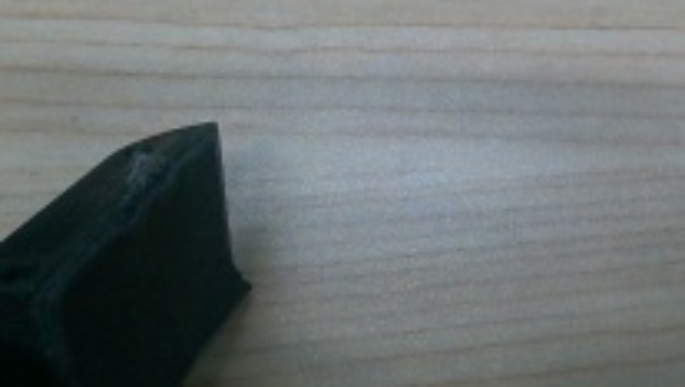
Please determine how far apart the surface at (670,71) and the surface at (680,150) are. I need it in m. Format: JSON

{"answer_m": 0.014}

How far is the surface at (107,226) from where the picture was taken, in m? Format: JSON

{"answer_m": 0.071}

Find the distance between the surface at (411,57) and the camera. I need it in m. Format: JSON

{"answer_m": 0.115}

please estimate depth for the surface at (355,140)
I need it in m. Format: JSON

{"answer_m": 0.111}

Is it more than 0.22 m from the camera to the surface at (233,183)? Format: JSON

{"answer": false}

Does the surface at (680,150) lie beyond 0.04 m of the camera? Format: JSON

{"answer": true}

